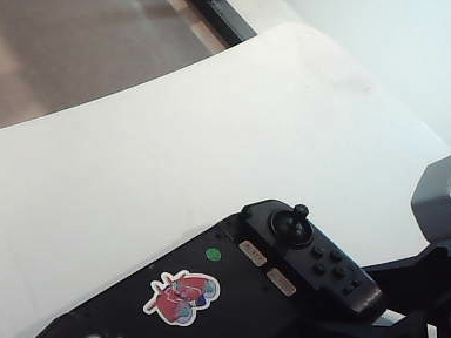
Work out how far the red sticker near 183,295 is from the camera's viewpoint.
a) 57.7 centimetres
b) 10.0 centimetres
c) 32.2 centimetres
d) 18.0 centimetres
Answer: c)
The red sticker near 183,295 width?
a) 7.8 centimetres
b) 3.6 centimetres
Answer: b)
